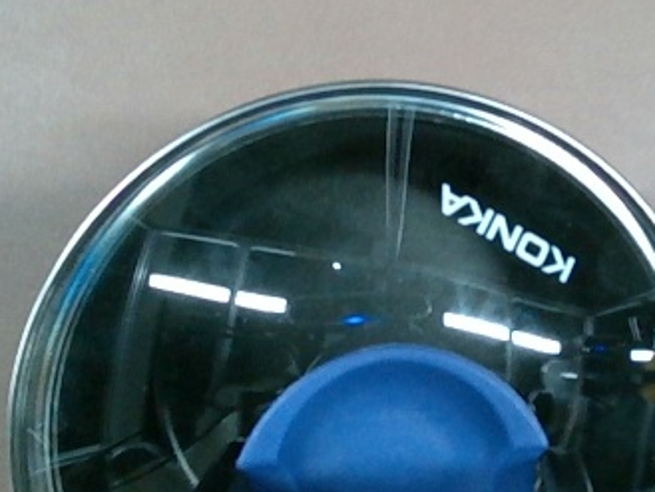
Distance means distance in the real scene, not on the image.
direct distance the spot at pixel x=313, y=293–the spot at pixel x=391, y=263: 2.0 centimetres
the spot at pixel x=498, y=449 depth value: 14.0 centimetres
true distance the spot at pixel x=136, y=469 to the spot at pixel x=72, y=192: 11.3 centimetres
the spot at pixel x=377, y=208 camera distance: 18.5 centimetres
